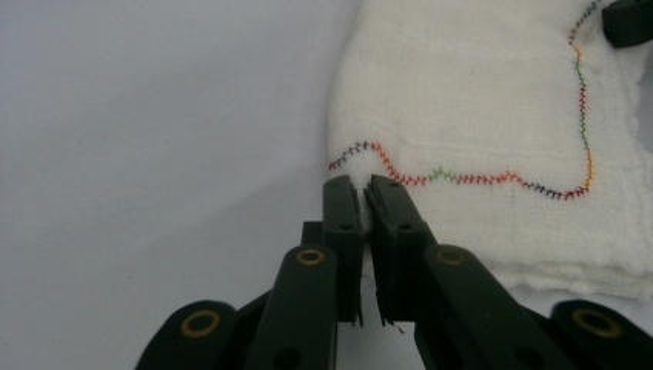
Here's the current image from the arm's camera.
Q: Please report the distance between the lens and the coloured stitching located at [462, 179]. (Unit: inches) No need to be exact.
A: 4 inches.
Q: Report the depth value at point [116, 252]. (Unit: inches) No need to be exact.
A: 4 inches.
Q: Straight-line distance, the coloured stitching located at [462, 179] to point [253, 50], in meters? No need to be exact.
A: 0.10 meters.
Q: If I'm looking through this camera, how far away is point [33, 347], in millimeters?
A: 96 millimeters.
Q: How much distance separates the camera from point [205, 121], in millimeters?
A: 132 millimeters.
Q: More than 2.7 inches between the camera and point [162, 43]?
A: Yes.
